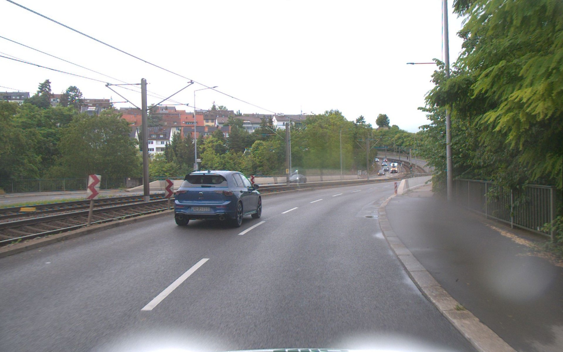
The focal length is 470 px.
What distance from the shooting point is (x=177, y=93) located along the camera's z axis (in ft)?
73.8

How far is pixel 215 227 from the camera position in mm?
12276

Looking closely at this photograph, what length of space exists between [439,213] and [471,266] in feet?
26.2

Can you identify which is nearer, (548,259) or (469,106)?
(548,259)

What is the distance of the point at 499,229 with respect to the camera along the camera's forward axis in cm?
1083

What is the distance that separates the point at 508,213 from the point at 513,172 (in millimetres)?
1548

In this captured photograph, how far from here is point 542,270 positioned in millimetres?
6730

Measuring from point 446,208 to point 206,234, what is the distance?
9.36 metres

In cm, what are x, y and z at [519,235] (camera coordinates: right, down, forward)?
(486, 124, 985)

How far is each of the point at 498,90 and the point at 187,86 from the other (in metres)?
17.1

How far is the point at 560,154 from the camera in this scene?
808 centimetres

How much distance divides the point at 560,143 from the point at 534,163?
53 cm

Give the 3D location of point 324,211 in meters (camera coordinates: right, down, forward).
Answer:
(1.42, 1.36, 17.64)

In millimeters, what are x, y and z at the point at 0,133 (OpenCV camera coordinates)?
(-20091, -2649, 33265)

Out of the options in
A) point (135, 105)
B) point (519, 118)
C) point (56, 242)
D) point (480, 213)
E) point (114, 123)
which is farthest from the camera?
point (114, 123)

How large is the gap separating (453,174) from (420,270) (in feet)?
34.0

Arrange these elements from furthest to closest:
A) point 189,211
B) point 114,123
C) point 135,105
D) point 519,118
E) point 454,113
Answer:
1. point 114,123
2. point 135,105
3. point 189,211
4. point 454,113
5. point 519,118

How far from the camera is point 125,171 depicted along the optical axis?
46.6 m

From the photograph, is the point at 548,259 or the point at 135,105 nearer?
the point at 548,259

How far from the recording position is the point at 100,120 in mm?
42460

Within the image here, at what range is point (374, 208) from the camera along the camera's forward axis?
1866cm

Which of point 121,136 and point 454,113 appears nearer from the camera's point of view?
point 454,113

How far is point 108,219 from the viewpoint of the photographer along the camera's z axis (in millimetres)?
14608
